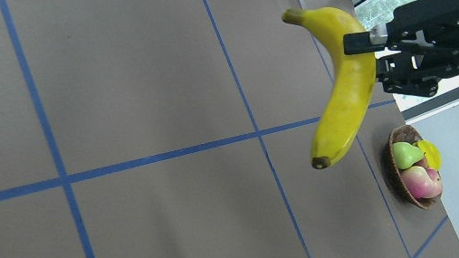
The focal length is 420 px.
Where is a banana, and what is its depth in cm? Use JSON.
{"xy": [354, 105], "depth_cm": 40.0}
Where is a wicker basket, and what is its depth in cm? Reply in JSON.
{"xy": [404, 134], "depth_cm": 118.9}
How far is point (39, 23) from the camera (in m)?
0.525
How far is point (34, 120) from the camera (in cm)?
47.6
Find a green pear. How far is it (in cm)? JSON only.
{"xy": [406, 153], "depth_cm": 105.4}
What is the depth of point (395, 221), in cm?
102.5
